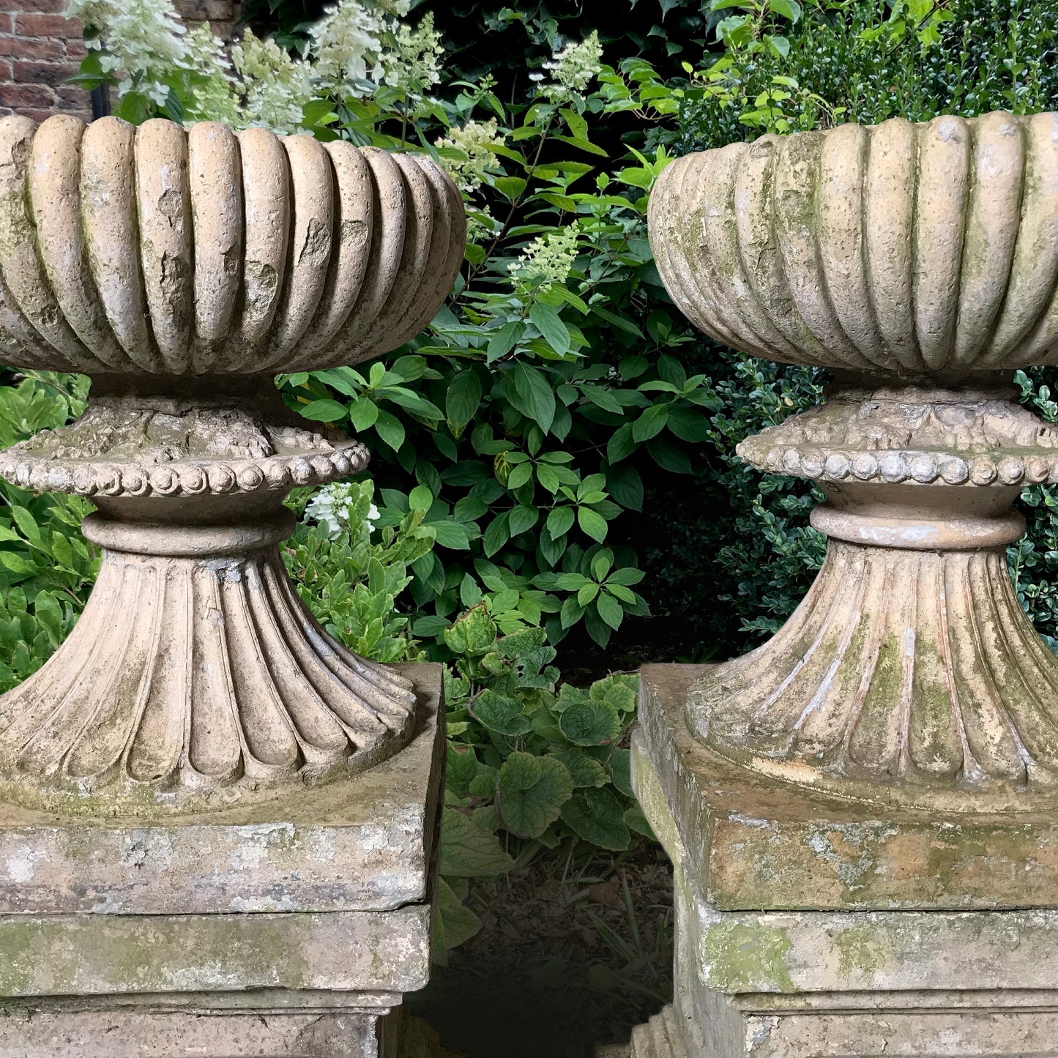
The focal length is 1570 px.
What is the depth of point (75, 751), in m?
2.53
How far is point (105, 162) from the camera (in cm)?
230.0
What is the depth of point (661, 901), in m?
3.80
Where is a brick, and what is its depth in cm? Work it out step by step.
Pixel: (45, 25)
Opposite edges: (15, 23), (80, 28)
Apparent size = √((80 - 15)² + (28 - 23)²) = 65 px
True size ≈ 20.0 cm
Distance = focal length · true size / apparent size = 1570 · 20.0 / 65 = 483.1 cm
